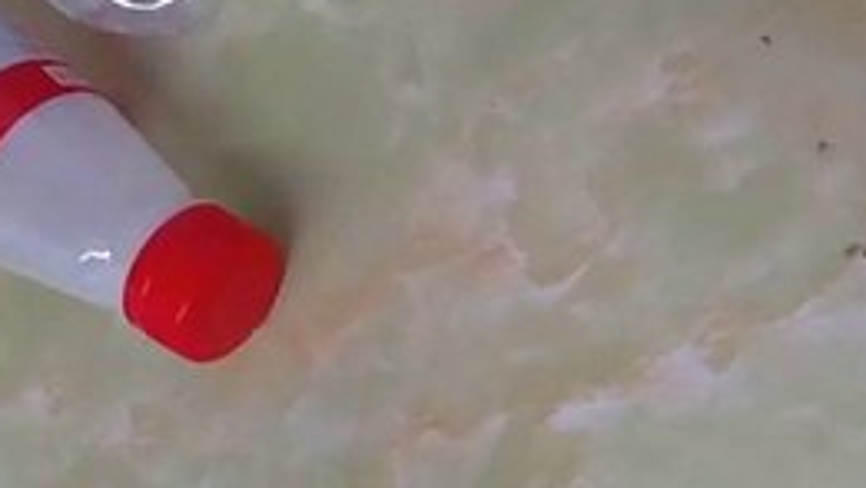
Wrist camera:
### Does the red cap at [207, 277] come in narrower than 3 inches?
Yes.

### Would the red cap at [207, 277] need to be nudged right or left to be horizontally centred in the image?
Right.

